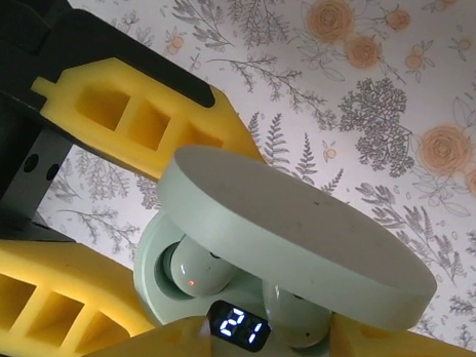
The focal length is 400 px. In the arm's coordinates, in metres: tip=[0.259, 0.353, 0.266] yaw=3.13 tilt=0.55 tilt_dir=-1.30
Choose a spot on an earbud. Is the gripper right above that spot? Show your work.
Earbud: at (302, 323)
Going straight down, the gripper lands at: (270, 332)
Offset right in the image ≈ 0.008 m
Offset up in the image ≈ 0.003 m
Image right, in the arm's axes = (cos(yaw), sin(yaw)) = (cos(3.13), sin(3.13)) = (-1.000, 0.012)
Image up, in the arm's axes = (-sin(yaw), cos(yaw)) = (-0.012, -1.000)
Move = offset right × image right + offset up × image up = 0.008 × (-1.000, 0.012) + 0.003 × (-0.012, -1.000) = (-0.008, -0.003) m
Target = tip + move = (0.259, 0.353) + (-0.008, -0.003) = (0.251, 0.350) m
Length of the move = √((-0.008)² + (-0.003)²) = 0.009 m
Lined up (within 0.02 m)? 0.009 < 0.02, so yes
